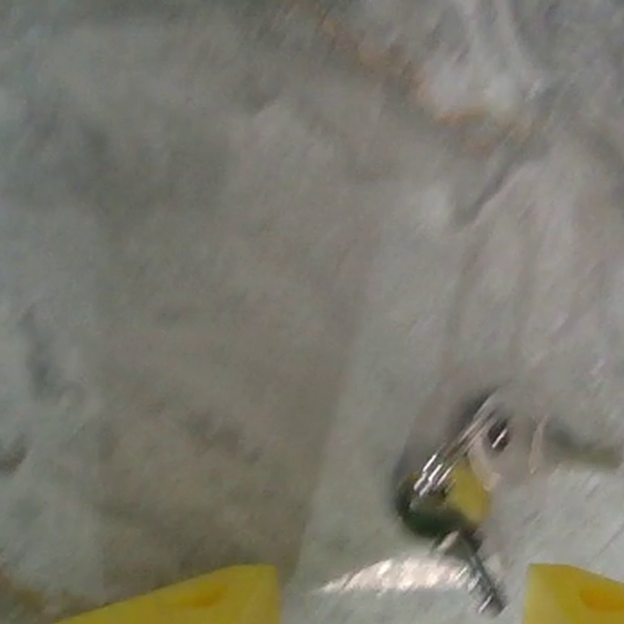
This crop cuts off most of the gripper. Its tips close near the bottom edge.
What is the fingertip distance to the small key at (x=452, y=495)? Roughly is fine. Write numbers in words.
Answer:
two centimetres
